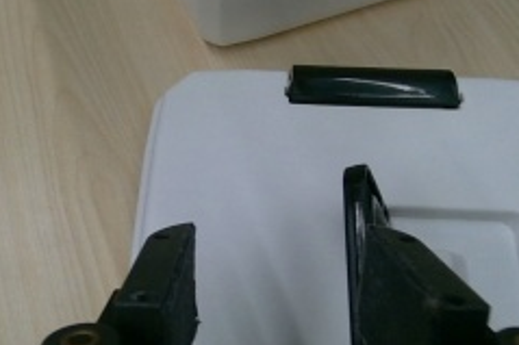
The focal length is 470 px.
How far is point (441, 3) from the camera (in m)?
0.24
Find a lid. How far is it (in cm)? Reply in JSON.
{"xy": [261, 183], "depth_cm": 17.5}
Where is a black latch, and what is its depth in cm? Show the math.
Pixel: (374, 85)
Edges: (290, 84), (457, 89)
Size in pixels = √((457 - 290)² + (89 - 84)²) = 167 px
Actual size ≈ 6.6 cm
Distance = focal length × actual size / size in pixels = 470 × 6.6 / 167 = 18.6 cm
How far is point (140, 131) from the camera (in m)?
0.22
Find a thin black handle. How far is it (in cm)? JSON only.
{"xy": [359, 196], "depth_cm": 11.8}
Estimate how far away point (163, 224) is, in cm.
17.0
